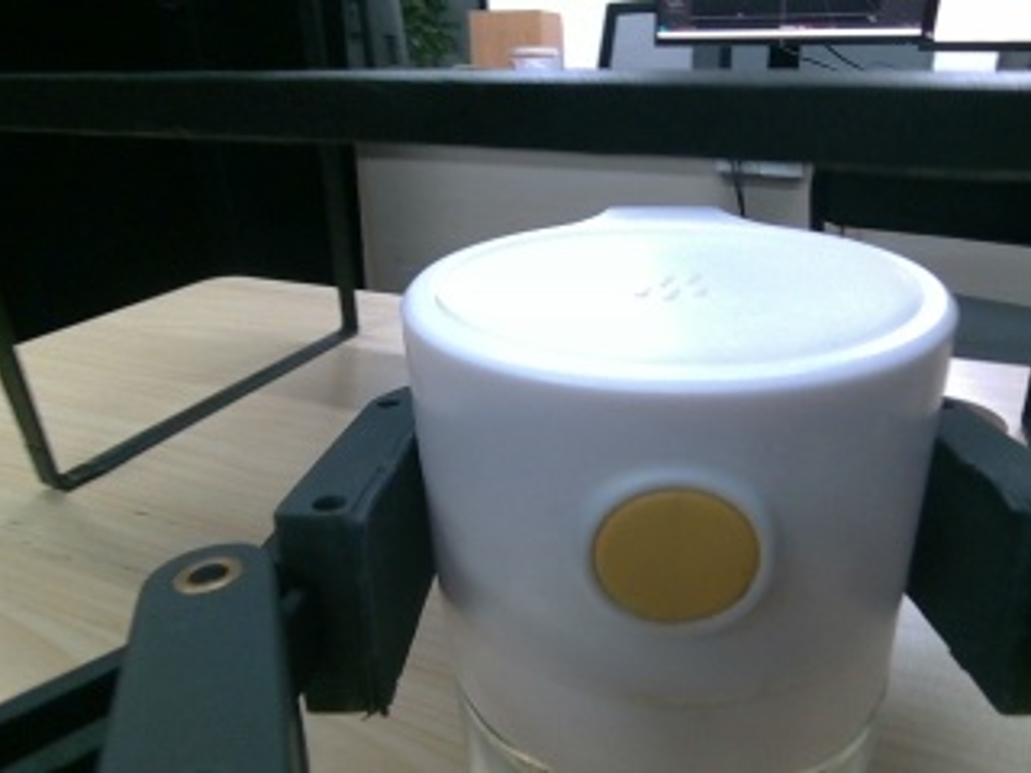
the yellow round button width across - 0.015 m
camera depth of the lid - 0.058 m
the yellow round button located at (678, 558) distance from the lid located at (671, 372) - 0.017 m
